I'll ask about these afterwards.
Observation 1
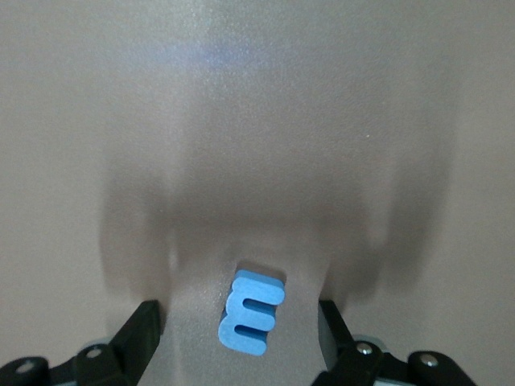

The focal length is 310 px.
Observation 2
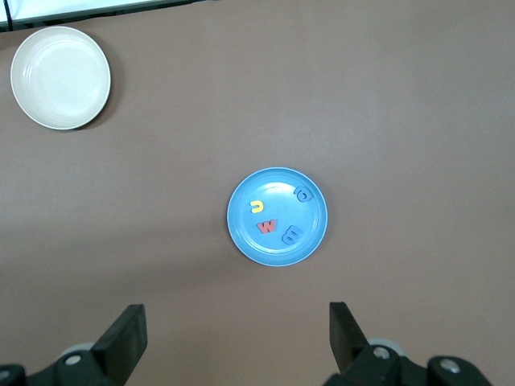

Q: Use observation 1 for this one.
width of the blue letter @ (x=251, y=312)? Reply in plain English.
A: It measures about 2.3 cm.
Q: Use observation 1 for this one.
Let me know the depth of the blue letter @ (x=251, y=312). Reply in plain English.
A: It's 13.8 cm away.
